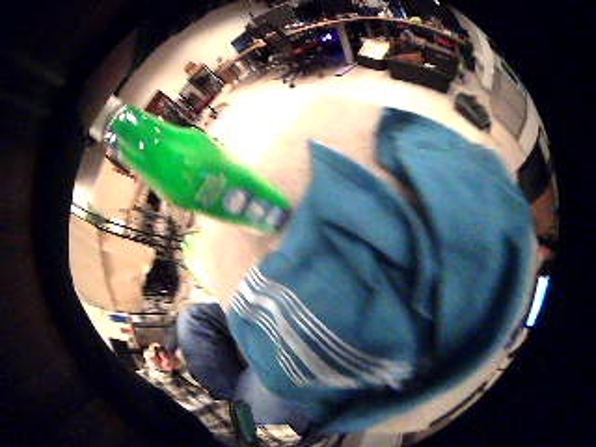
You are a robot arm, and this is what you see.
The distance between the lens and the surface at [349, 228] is 4.0 in.
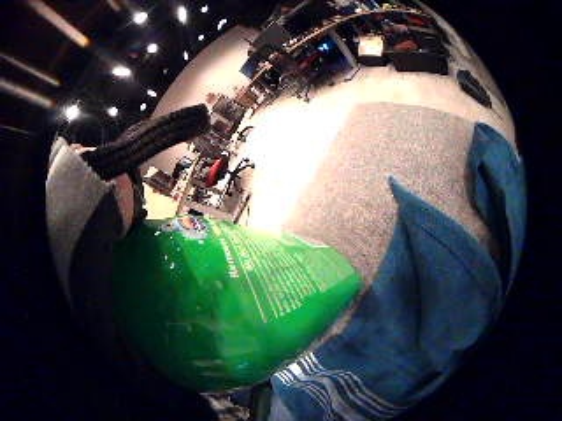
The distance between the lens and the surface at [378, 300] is 3.3 in.
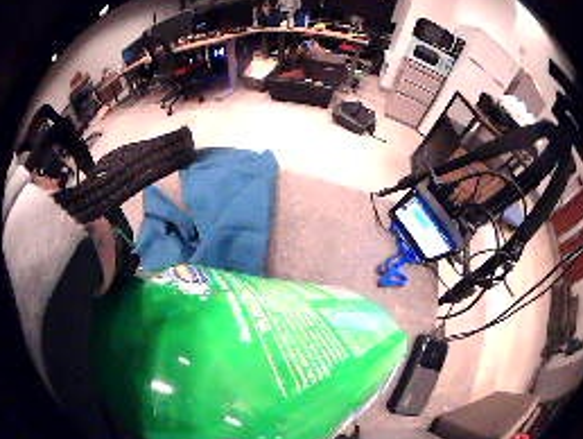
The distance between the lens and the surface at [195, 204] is 10.8 in.
